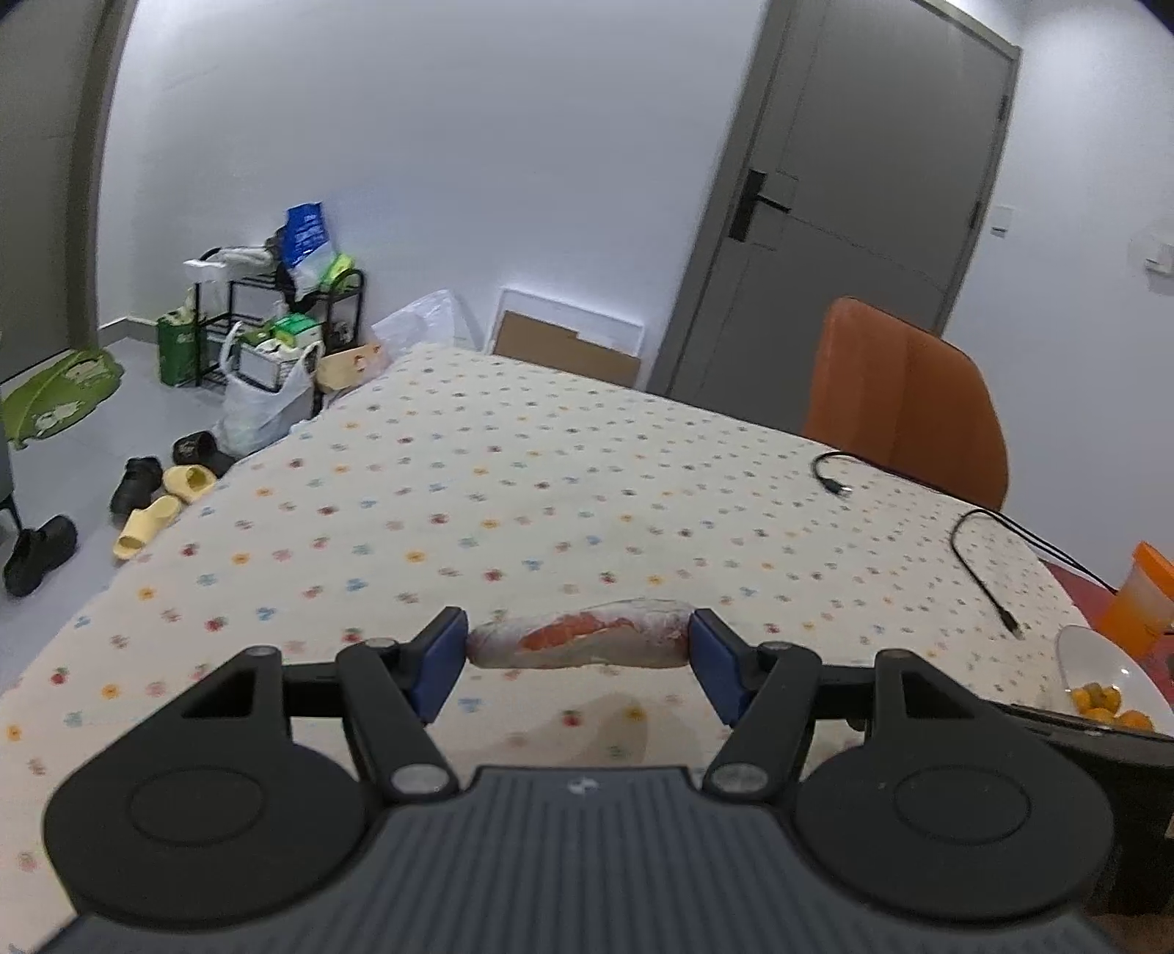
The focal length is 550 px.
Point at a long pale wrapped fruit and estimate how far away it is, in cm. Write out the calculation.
Pixel: (588, 633)
Endpoints: (580, 611), (581, 667)
Size in pixels = sqrt((581 - 580)^2 + (667 - 611)^2) = 56 px
Physical size ≈ 1.5 cm
Distance from the camera = focal length * physical size / size in pixels = 550 * 1.5 / 56 = 14.7 cm
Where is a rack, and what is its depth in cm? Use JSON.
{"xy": [357, 284], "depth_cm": 156.9}
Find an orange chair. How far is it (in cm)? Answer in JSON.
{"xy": [910, 397], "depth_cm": 66.5}
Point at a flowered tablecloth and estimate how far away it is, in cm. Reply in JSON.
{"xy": [514, 500], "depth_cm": 30.0}
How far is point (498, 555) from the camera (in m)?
0.259
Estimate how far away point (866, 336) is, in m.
0.585
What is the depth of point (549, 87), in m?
1.272
